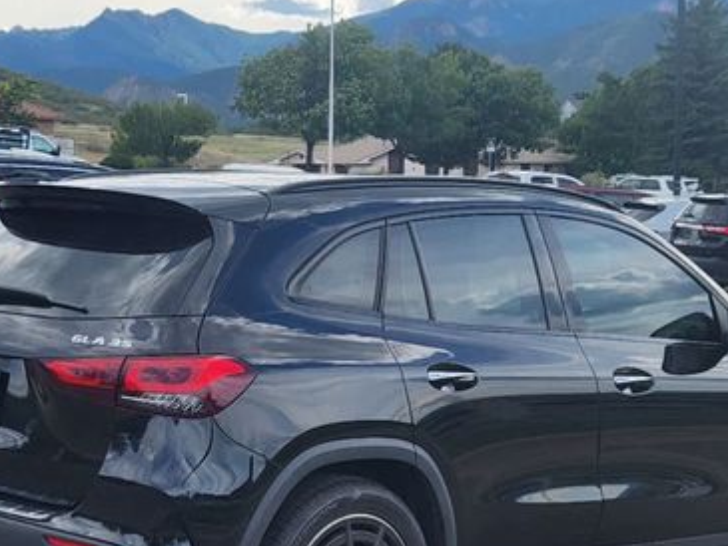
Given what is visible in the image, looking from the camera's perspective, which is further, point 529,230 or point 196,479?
point 529,230

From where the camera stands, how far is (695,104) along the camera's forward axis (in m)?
68.8

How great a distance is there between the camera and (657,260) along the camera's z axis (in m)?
5.92

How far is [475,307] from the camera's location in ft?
16.8

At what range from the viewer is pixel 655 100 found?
71477 mm

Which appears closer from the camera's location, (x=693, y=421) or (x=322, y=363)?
(x=322, y=363)

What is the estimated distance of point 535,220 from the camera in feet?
18.0

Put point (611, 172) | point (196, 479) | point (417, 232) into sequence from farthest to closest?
point (611, 172) > point (417, 232) > point (196, 479)

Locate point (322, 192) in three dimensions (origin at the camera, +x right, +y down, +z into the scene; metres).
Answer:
(-0.14, -0.26, 4.95)

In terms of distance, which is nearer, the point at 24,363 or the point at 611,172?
the point at 24,363

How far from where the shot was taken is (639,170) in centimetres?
7339

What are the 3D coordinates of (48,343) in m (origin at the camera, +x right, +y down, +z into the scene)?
(-0.92, 0.21, 4.38)

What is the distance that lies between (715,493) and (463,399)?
58.2 inches

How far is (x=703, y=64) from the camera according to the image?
69.8 meters

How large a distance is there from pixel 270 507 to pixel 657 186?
5071cm

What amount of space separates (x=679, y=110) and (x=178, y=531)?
56.2 m

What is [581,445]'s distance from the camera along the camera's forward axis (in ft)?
17.3

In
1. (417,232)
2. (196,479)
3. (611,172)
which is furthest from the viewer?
(611,172)

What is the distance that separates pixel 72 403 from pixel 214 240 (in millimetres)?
667

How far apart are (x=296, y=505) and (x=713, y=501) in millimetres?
2088

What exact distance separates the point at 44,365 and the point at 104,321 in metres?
0.21

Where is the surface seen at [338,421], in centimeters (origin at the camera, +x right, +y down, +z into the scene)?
(-8, 44, 448)

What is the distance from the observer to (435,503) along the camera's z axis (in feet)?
15.7
